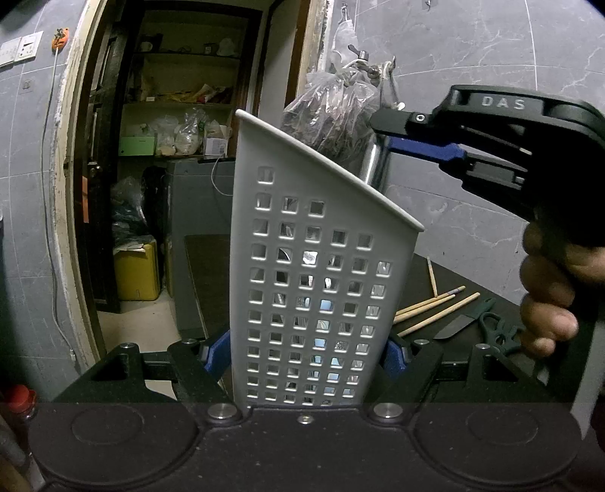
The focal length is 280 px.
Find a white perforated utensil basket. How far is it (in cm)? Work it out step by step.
Location: (322, 250)
Opposite edges: (230, 258), (409, 266)
Apparent size = √((409 − 230)² + (266 − 258)²) = 179 px
Physical size ≈ 6.9 cm
Distance from the camera = focal length × physical size / apparent size = 280 × 6.9 / 179 = 10.8 cm
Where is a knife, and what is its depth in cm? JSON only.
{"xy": [463, 320], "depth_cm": 32.8}
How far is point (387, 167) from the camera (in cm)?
67.9
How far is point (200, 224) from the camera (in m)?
1.101
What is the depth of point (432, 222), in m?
0.572
